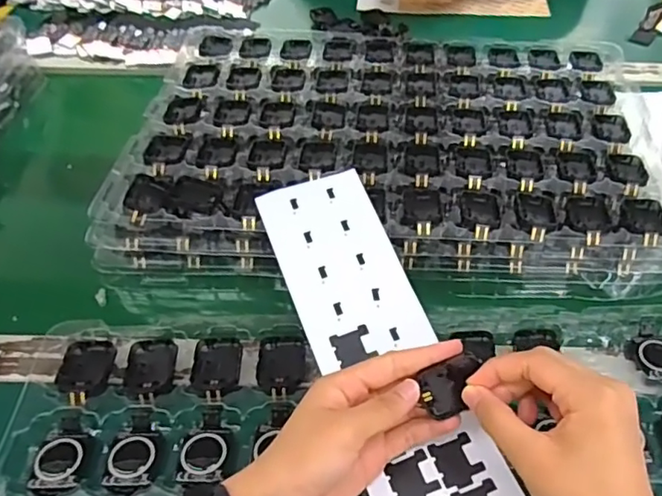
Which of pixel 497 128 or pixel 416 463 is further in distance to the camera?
pixel 497 128

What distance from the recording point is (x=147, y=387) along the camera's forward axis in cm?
40.4

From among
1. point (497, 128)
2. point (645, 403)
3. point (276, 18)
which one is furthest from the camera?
point (276, 18)

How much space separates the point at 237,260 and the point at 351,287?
0.115 metres

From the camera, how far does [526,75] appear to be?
0.620 m

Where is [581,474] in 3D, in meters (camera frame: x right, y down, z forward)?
(0.125, 0.112, 0.267)

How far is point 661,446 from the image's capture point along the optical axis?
1.167 ft

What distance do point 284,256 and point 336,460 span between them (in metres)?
0.183

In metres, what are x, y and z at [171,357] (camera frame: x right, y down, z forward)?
(-0.110, 0.078, 0.416)

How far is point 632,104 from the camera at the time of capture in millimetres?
577

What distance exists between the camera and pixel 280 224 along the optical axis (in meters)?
0.458

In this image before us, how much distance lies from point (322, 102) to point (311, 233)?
0.197 meters

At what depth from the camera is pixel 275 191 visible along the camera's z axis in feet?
1.565

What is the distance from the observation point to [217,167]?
20.68 inches

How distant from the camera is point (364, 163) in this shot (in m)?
0.524

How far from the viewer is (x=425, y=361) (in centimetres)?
33.7

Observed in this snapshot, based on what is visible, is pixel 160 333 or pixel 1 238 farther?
pixel 1 238

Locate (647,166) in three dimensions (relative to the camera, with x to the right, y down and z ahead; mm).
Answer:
(293, -75, 509)

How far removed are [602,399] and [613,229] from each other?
0.723ft

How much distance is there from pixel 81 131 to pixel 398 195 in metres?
0.849

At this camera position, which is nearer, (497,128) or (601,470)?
(601,470)

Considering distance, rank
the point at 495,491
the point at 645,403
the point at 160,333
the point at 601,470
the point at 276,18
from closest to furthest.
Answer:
1. the point at 601,470
2. the point at 495,491
3. the point at 645,403
4. the point at 160,333
5. the point at 276,18

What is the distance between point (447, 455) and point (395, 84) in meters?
0.403
